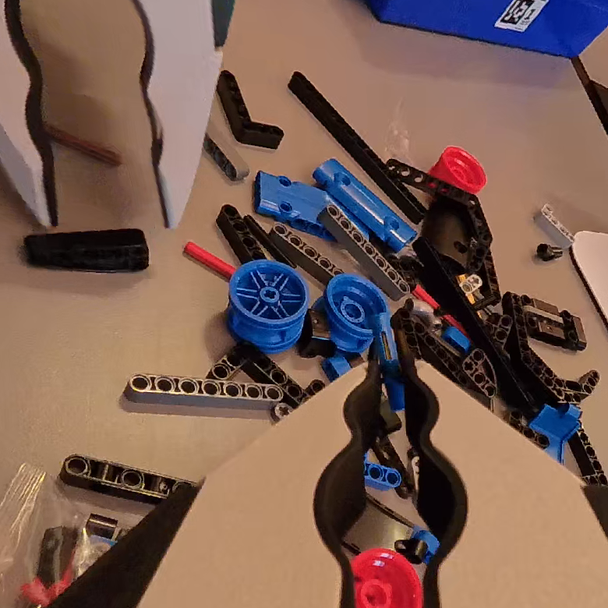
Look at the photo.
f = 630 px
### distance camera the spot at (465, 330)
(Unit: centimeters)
Depth: 31.4 centimeters.

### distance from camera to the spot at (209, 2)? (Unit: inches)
It's about 8.5 inches away.

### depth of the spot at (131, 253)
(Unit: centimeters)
Around 25.0 centimeters.

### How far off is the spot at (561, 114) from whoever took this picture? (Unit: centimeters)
I'd say 54.1 centimeters.

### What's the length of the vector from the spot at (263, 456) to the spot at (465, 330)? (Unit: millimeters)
Somewhere around 233 millimeters.

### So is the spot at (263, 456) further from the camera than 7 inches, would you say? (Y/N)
N

